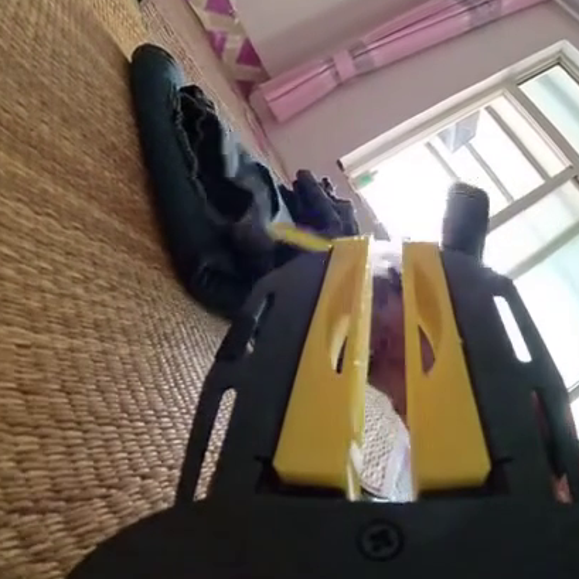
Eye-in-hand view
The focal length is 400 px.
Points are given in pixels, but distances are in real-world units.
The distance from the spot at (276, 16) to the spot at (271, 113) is 0.67 m.
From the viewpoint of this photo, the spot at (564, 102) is 2.19 m away.
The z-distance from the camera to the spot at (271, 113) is 2.60 m.
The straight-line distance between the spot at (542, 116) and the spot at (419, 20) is 1.12 m.
